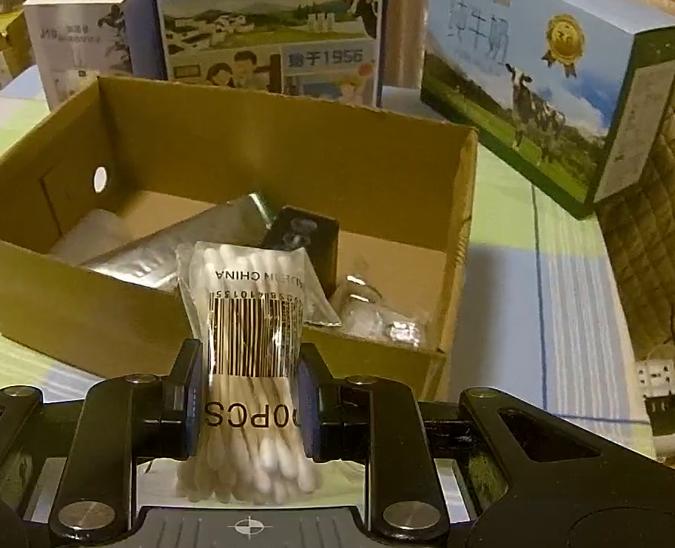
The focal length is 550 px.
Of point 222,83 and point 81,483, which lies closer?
point 81,483

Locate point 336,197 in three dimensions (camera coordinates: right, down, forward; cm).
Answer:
(-0.1, -6.5, 47.0)

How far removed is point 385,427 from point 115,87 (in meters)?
0.450

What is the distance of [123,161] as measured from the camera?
50.1cm

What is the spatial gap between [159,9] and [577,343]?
1.505ft

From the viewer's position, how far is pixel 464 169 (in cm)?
37.9

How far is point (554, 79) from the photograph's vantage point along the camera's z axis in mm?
477

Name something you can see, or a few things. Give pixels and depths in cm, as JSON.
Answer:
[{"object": "box", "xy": [132, 326], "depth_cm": 30.2}]

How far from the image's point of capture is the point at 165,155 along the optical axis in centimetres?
48.4

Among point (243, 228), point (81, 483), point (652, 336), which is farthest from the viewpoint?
point (652, 336)

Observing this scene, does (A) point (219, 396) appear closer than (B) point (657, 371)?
Yes

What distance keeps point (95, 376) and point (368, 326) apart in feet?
0.658

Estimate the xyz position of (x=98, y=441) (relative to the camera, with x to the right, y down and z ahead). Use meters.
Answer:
(-0.033, 0.025, 0.071)

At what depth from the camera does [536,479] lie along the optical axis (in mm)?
67

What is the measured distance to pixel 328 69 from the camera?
0.523 metres

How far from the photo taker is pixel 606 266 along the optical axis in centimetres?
48.0

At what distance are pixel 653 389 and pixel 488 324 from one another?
1.291 ft

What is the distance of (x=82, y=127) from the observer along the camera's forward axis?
1.404 ft
